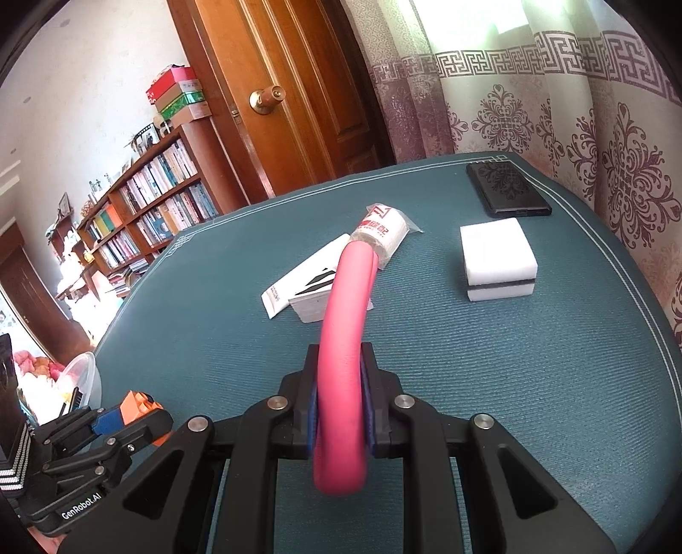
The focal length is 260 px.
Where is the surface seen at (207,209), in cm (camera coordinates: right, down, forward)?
(-67.7, -39.3, 121.5)

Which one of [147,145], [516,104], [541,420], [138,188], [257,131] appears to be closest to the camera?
[541,420]

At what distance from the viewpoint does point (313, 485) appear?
111 millimetres

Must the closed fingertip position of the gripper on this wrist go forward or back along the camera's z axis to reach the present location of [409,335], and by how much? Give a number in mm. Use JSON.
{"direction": "forward", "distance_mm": 37}

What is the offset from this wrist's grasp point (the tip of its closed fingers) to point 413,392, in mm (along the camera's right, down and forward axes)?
(43, 25, 6)

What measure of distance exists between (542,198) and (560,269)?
116 millimetres

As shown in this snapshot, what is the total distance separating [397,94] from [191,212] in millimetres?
1206

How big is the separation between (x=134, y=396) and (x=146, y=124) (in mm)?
1621

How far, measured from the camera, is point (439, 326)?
0.162m

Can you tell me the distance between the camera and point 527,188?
237 millimetres

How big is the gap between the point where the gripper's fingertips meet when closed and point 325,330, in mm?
40

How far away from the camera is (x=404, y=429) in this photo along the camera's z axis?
0.069 metres

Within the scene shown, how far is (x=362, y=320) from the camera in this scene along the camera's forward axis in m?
0.098

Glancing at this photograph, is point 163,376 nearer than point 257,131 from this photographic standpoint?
Yes

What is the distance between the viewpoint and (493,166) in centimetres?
30.7

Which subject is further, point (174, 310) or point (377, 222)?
point (174, 310)

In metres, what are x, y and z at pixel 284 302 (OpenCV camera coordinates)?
(-0.044, 0.016, 0.221)

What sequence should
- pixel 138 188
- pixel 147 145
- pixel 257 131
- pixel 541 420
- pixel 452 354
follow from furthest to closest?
pixel 138 188, pixel 147 145, pixel 257 131, pixel 452 354, pixel 541 420

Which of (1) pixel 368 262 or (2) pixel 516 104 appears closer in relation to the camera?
(1) pixel 368 262

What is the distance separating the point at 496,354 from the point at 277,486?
0.151 metres

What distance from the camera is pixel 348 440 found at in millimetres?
78

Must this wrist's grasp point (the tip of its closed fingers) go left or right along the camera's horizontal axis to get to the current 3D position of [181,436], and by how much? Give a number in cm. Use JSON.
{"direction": "left", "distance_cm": 4.6}

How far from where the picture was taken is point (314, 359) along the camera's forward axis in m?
0.102

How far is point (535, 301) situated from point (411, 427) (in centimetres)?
14.2

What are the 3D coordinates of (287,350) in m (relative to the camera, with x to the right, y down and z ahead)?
(-0.037, 0.050, 0.193)

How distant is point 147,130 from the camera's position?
978 millimetres

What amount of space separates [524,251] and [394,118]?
52.0 centimetres
